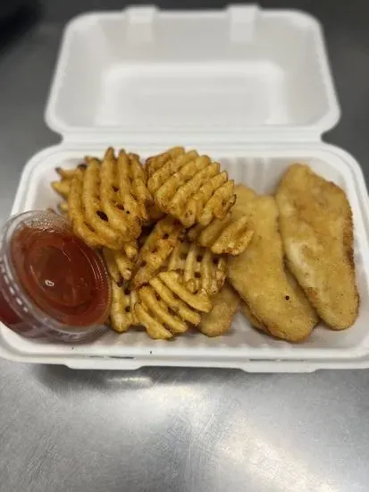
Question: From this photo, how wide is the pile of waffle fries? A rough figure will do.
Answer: 0.09 metres.

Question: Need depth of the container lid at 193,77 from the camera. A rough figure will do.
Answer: 0.65 metres.

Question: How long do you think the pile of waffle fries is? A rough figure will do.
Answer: 0.13 metres.

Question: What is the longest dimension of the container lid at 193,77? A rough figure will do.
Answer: 0.23 metres.

